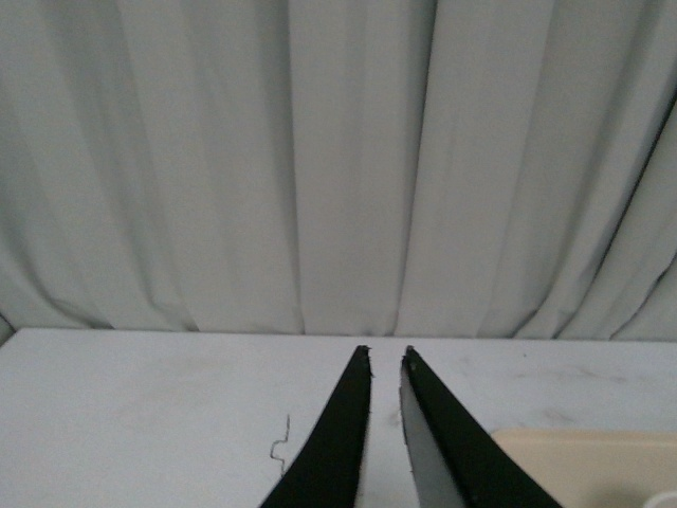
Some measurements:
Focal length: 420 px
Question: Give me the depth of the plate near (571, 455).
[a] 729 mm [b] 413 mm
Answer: [b]

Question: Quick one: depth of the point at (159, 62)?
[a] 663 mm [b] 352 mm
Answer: [b]

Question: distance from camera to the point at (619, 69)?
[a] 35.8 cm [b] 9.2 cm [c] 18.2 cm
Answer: [a]

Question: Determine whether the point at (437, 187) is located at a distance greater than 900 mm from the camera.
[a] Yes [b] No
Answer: [b]

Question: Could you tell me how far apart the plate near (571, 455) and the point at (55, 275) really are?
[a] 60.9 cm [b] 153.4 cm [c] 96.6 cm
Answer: [a]

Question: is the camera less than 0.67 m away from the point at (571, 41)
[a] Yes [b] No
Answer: [a]

